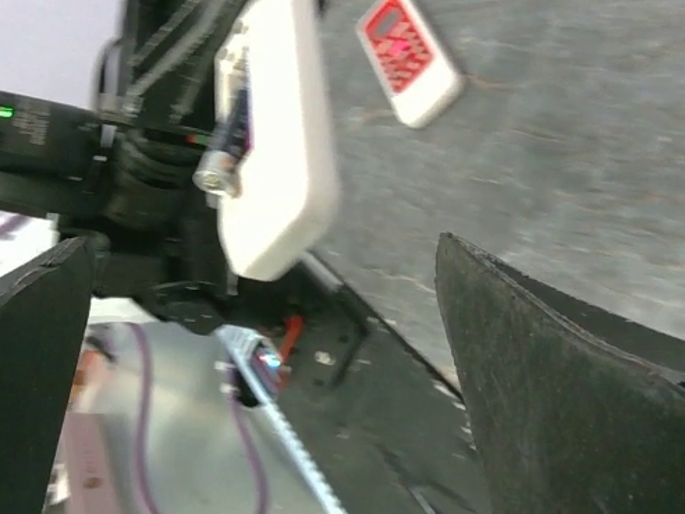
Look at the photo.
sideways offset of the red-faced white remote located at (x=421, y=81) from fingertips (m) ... right by 0.117
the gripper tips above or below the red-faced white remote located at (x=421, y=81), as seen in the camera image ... below
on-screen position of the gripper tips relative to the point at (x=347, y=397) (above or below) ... above
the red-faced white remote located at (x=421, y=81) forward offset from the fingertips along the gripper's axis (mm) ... 263
